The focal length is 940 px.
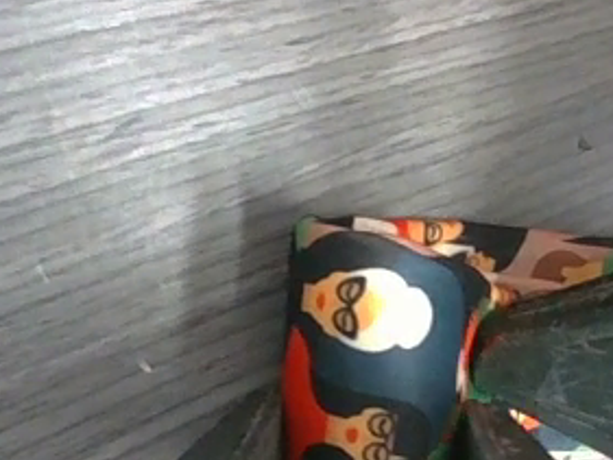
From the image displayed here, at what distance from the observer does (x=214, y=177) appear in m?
0.141

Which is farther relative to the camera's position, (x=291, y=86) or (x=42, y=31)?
(x=291, y=86)

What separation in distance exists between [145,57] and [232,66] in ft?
0.044

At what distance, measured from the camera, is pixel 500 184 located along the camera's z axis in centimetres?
17.1

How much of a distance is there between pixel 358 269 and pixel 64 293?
0.040 meters

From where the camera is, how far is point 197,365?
0.472 ft

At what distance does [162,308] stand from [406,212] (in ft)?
0.151

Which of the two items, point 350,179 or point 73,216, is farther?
point 350,179

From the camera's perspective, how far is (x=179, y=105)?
0.136m

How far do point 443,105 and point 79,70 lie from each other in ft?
0.206

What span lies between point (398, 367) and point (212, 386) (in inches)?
1.31

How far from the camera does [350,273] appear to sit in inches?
5.02

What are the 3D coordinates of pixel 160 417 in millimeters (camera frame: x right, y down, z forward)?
(-22, 28, 142)

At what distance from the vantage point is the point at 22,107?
12.5cm

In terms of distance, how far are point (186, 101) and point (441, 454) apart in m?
0.062

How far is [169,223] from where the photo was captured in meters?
0.138

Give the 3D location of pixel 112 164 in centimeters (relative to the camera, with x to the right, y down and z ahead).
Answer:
(-2.6, -0.9, 13.2)

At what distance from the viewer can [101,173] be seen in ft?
0.432

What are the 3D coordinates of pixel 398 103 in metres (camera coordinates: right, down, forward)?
(0.015, -0.021, 0.156)

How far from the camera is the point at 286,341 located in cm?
13.8
